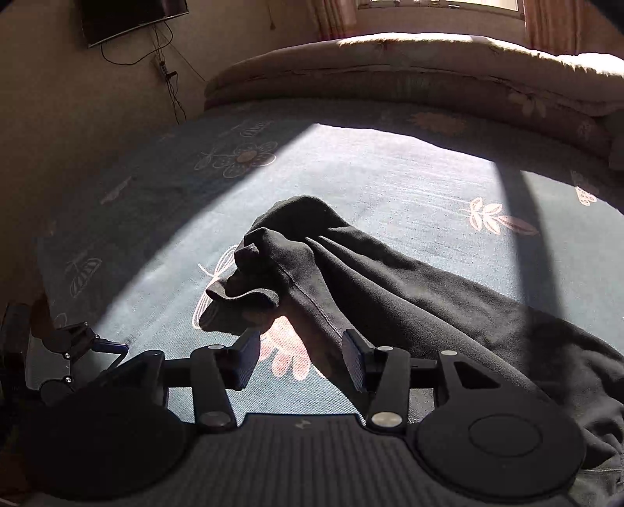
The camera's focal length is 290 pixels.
Input: In terms of distance to the camera, which is greater: the surface at <158, 260> or the surface at <343, 240>?
Output: The surface at <158, 260>.
Input: how about the surface at <513, 364>, is it farther than 50 cm from the camera
Output: No.
Input: Does the surface at <531, 235> or the surface at <62, 369> sit farther from the camera?
Output: The surface at <531, 235>.
